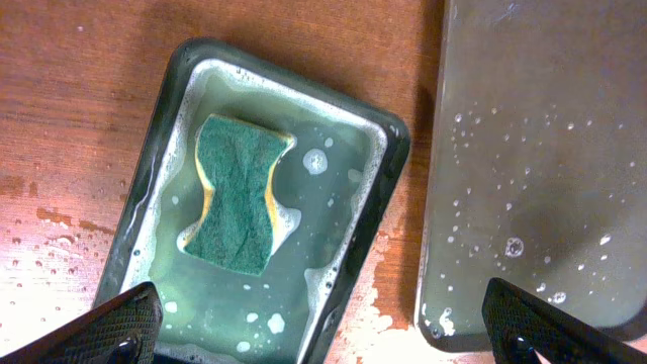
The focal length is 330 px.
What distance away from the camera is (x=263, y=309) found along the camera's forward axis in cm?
29.8

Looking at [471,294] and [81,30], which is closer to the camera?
[81,30]

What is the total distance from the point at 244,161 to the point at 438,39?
203mm

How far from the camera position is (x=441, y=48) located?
29.5 centimetres

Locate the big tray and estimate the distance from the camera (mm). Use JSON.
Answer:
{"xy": [547, 152], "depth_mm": 326}

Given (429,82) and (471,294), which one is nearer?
(429,82)

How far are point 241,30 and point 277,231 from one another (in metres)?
0.167

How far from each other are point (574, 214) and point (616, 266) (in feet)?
0.280

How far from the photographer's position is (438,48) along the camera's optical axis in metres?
0.295

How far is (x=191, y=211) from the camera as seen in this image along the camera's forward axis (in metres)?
0.276

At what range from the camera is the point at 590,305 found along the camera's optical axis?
361mm

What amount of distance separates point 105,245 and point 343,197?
0.675ft

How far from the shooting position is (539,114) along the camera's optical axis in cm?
31.8

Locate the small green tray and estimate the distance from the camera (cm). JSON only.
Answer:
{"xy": [152, 202], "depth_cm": 26.8}

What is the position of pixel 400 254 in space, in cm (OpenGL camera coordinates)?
(7.1, -6.9, -31.7)

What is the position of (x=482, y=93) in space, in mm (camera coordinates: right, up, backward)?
(145, 84, -306)

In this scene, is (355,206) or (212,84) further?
(355,206)

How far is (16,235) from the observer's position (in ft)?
0.860

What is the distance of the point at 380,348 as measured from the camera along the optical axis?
0.328m

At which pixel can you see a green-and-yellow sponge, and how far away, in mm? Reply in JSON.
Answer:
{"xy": [238, 192], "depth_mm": 253}
